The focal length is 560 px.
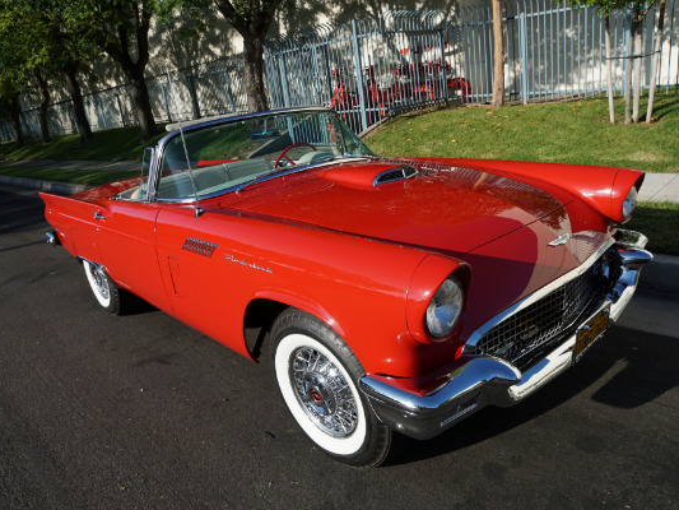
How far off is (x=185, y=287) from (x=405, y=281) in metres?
1.67

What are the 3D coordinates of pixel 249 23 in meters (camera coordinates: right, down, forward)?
(-2.03, -5.20, 12.71)

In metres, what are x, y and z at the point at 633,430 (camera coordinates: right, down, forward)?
(1.38, 0.82, 2.62)

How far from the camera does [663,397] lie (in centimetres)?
285

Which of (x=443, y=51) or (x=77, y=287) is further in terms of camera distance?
(x=443, y=51)

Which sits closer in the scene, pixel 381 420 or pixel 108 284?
pixel 381 420

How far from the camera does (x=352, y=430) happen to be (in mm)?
2554

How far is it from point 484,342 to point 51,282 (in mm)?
5107

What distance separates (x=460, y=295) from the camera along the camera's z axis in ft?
7.09

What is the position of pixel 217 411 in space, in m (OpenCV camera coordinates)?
(-0.69, 0.89, 3.21)

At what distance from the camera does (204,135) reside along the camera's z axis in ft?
12.0

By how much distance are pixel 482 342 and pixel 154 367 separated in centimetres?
238

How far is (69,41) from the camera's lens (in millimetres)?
15383

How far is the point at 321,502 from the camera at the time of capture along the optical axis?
7.92 ft

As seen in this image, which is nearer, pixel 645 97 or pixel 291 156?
pixel 291 156

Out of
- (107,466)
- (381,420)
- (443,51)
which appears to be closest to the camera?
(381,420)

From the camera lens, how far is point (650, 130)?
794 centimetres

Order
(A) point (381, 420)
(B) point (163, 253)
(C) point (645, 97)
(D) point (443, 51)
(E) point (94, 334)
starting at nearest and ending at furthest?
1. (A) point (381, 420)
2. (B) point (163, 253)
3. (E) point (94, 334)
4. (C) point (645, 97)
5. (D) point (443, 51)

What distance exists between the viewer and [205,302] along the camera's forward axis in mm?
3150

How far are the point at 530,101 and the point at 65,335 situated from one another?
32.4 ft

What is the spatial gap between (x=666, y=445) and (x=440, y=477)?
1029 millimetres

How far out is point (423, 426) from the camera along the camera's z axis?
209cm

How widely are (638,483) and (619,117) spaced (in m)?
7.90
